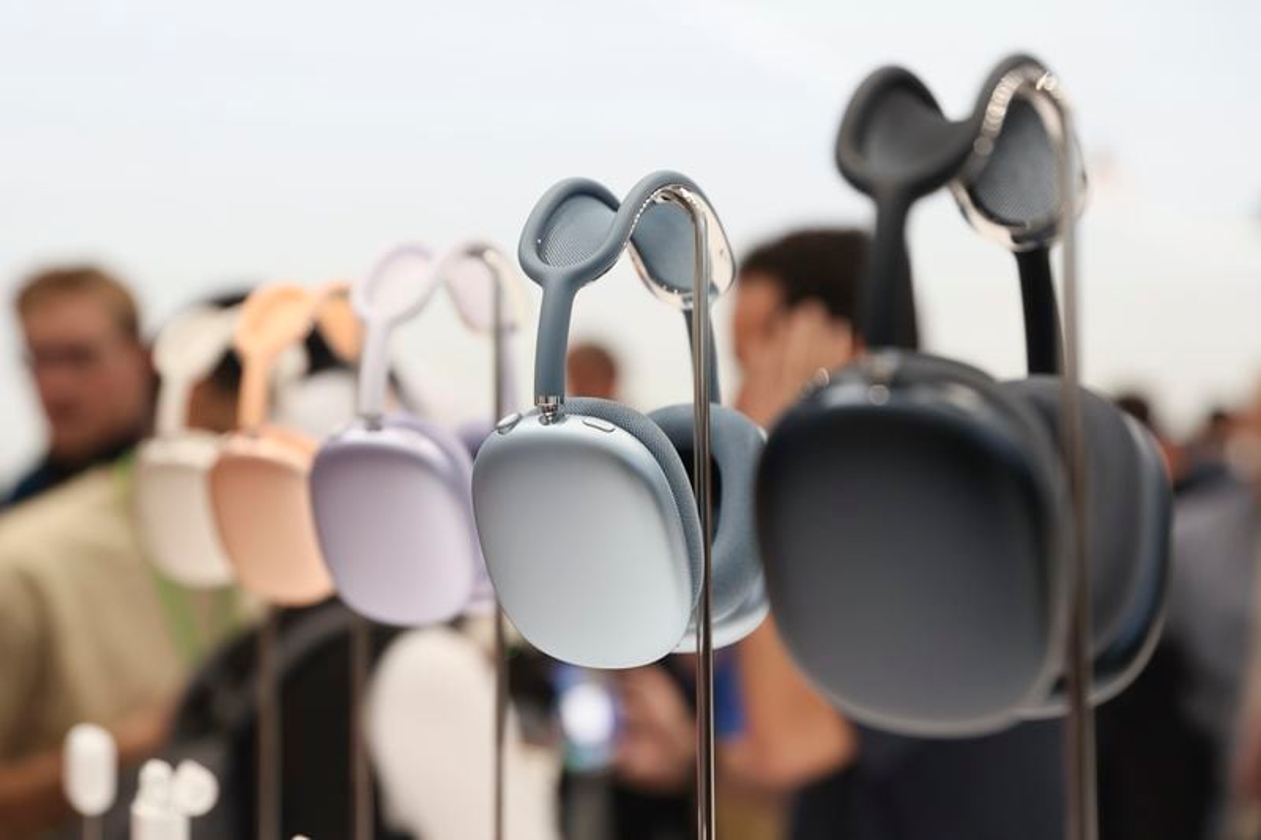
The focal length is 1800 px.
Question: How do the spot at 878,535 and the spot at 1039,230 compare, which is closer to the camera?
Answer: spot at 878,535

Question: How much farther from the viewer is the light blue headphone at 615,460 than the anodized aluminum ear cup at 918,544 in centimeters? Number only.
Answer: 7.7

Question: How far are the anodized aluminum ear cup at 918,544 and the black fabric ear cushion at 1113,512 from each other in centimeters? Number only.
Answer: 8.9

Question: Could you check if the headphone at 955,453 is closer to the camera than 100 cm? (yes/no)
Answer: yes

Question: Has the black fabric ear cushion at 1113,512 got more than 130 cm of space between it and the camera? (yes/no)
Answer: no

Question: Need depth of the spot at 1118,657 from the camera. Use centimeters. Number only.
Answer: 54.7

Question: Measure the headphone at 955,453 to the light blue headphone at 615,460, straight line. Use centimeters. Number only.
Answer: 12.5

